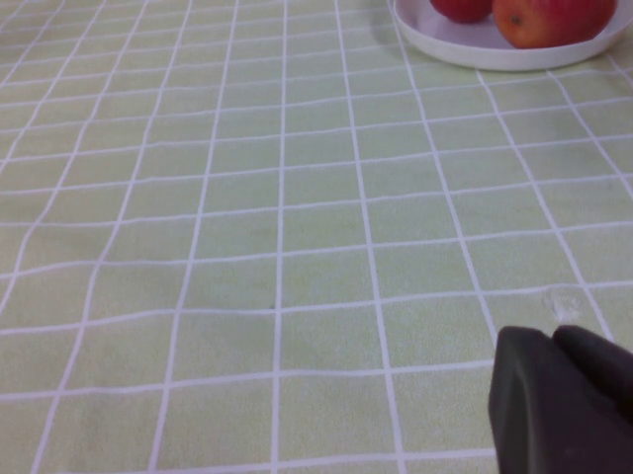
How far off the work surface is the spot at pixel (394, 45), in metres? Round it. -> It's 0.00 meters up.
